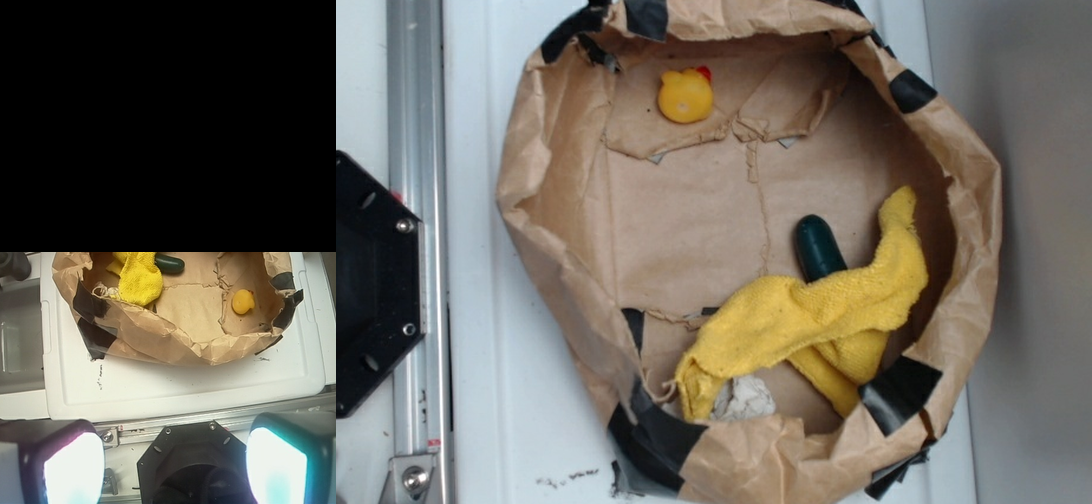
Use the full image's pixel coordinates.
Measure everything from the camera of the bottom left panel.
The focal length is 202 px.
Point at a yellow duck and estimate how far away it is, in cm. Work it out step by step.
Location: (242, 302)
Edge pixels: (243, 289), (243, 314)
Size in the image = 314 - 289 = 25 px
Physical size ≈ 3.4 cm
Depth = focal length * physical size / size in the image = 202 * 3.4 / 25 = 27.5 cm
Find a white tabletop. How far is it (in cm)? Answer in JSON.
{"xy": [165, 382], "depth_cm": 28.8}
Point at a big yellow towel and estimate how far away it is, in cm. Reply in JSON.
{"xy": [141, 264], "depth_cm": 26.6}
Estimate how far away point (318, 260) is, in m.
0.300
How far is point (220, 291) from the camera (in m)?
0.300
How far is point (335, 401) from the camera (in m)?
0.279
